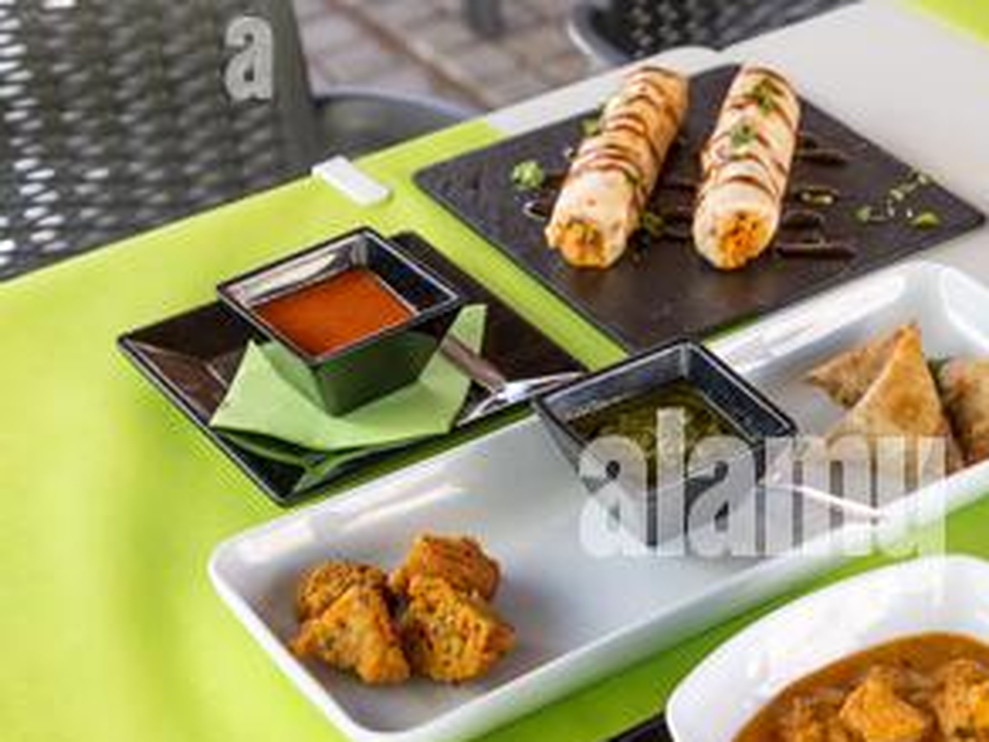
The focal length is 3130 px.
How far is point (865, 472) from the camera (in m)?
1.234
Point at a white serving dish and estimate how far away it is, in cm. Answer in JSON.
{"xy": [618, 584], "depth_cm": 120.0}
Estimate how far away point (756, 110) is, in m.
1.420
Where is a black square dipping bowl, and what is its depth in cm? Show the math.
Location: (631, 469)
Endpoints: (546, 428), (794, 435)
Size in the image = √((794 - 546)² + (435 - 428)²) = 248 px
Actual size ≈ 9.5 cm
Distance = focal length · actual size / size in the image = 3130 · 9.5 / 248 = 119.9 cm
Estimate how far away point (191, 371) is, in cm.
130.2
